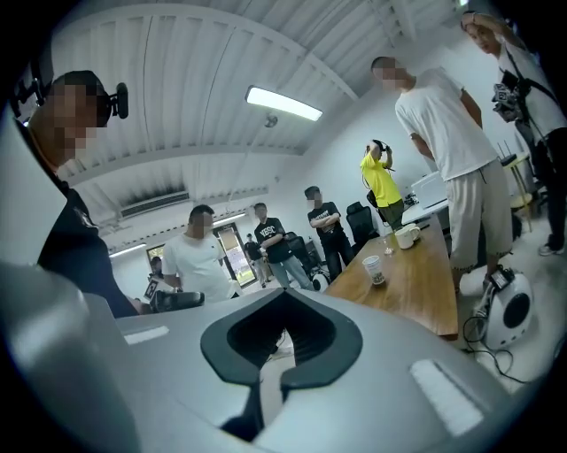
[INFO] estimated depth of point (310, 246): 339 centimetres
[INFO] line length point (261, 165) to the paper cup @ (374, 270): 303 centimetres
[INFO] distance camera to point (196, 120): 123 centimetres
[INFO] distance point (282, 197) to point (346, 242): 259 centimetres
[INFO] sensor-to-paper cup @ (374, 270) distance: 47 centimetres
